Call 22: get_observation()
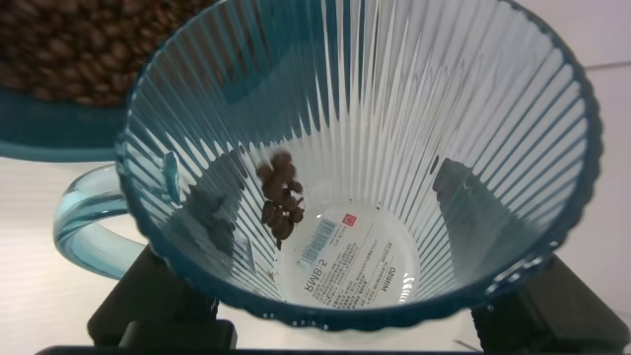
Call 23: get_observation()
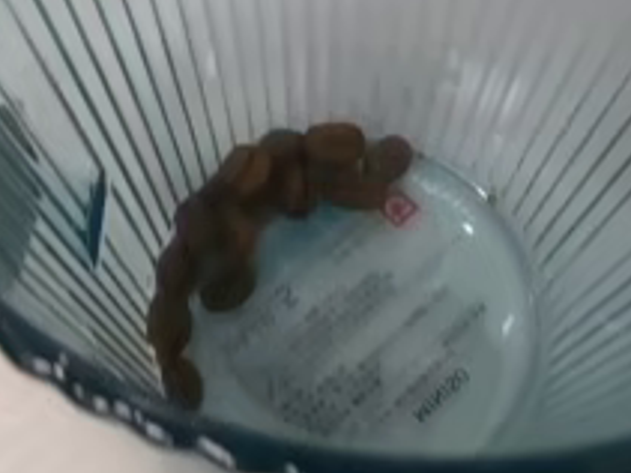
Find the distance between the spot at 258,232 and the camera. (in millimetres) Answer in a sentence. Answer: The scene depth at the spot at 258,232 is 170 millimeters.
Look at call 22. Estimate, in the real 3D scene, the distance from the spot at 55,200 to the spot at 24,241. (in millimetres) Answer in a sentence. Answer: The Euclidean distance from the spot at 55,200 to the spot at 24,241 measures 26 millimeters.
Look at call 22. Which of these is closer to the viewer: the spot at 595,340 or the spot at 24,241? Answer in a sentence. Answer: Checking the spot at 595,340 against the spot at 24,241, the one with less depth is the spot at 595,340.
